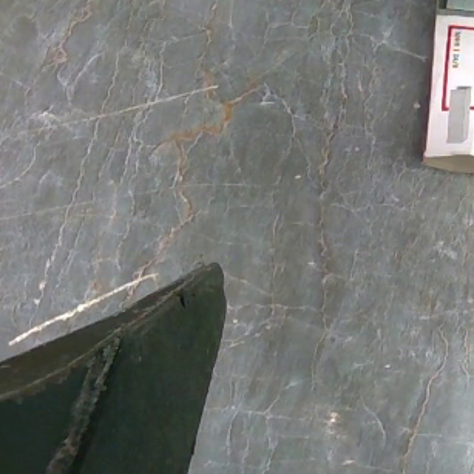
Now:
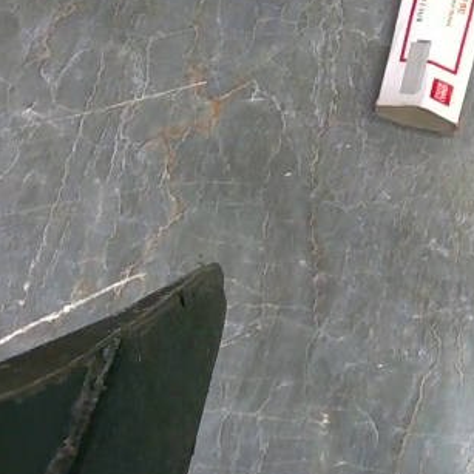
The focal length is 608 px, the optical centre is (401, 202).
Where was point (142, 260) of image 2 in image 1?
[155, 260]
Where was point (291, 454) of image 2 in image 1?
[299, 453]
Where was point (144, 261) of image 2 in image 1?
[156, 262]
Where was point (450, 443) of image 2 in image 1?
[456, 444]
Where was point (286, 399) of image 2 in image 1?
[294, 398]
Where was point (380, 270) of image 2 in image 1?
[388, 272]
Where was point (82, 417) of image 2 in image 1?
on the gripper
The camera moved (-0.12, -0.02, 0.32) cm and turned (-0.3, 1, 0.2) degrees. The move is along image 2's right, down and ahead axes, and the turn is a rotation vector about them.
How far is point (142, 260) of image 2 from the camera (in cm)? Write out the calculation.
Same point in image 1: (155, 260)
Lens distortion: small
Without the rotation = (155, 260) rotated by (0.3, -1, -0.2) degrees = (143, 258)
Shift in y = 258 - 260 = -2 px, too small to triangulate
Estimated depth ~ 26.2 cm
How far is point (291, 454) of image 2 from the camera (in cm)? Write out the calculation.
Same point in image 1: (299, 453)
Lens distortion: small
Without the rotation = (299, 453) rotated by (0.3, -1, -0.2) degrees = (289, 450)
Shift in y = 450 - 454 = -4 px, too small to triangulate
Estimated depth ~ 25.2 cm
